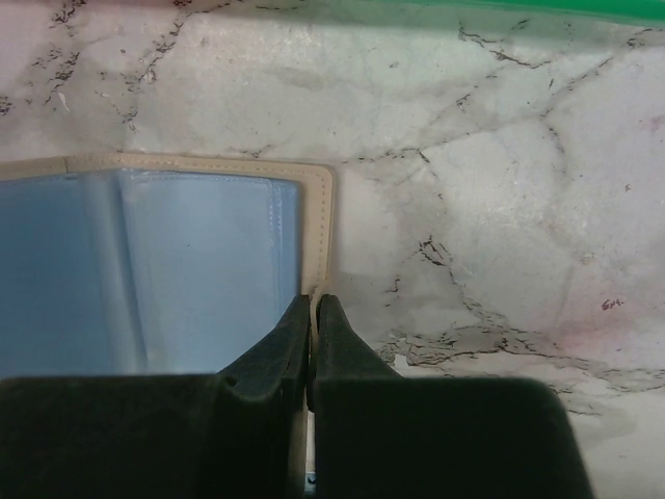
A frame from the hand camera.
Input: Which lies at a shorter distance from the camera: the surface at (330, 478) or the surface at (624, 361)?
1) the surface at (330, 478)
2) the surface at (624, 361)
Output: 1)
Input: Depth of the surface at (89, 73) from the viewer?
1) 27 cm
2) 8 cm
3) 14 cm
4) 50 cm
Output: 3)
Input: Is the surface at (282, 257) nearer the camera than the surface at (520, 431), or is it the reverse?
1) the surface at (282, 257)
2) the surface at (520, 431)
Output: 2)
Input: Need depth of the surface at (575, 248) from the camera.
1) 15 cm
2) 10 cm
Output: 1)
Input: What is the depth value of the surface at (410, 339)?
1) 10 cm
2) 49 cm
3) 29 cm
4) 17 cm
Output: 4)
